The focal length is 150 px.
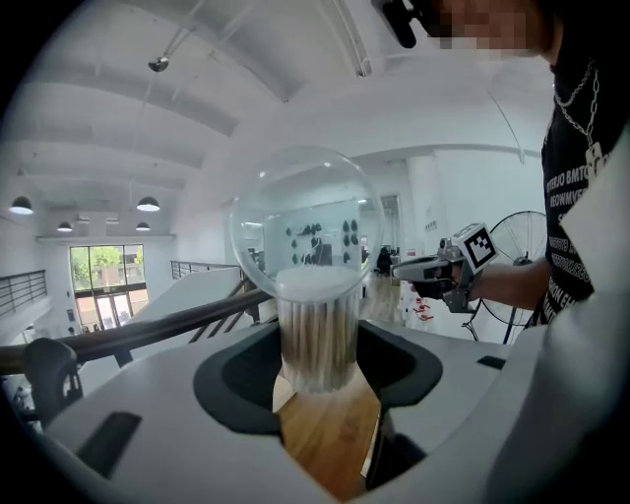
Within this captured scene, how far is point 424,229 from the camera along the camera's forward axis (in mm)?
1915

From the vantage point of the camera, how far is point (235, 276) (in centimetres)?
220.8

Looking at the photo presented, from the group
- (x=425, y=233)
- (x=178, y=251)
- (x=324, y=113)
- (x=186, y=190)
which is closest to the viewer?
(x=324, y=113)

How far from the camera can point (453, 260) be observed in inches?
7.60

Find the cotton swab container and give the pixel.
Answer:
[318, 339]

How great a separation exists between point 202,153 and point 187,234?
241.0 centimetres

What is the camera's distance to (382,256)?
575.1cm

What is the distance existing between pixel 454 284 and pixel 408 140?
1.538m

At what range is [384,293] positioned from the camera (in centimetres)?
356.3

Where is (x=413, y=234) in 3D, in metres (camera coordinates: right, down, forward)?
(2.007, -0.345, 2.755)

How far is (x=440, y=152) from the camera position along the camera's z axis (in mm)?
1005

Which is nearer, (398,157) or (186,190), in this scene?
(398,157)

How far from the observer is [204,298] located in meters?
1.676

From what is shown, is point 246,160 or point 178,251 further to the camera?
point 178,251

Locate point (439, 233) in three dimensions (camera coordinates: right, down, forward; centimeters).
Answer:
(129.7, -18.7, 131.0)

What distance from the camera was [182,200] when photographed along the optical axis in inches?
145.24

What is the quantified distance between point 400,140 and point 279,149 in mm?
1501

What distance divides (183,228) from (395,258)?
25.306 ft
